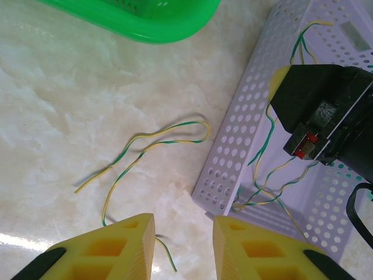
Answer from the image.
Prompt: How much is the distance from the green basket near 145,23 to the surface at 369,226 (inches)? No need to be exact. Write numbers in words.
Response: Twenty-six inches

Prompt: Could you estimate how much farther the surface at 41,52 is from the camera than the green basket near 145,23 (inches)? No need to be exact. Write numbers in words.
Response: Two inches

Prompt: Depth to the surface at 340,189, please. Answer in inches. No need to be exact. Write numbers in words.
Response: Fifteen inches

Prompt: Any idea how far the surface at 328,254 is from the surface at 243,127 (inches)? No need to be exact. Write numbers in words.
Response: Ten inches

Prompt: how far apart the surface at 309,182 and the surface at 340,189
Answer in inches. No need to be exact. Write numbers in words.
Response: Two inches

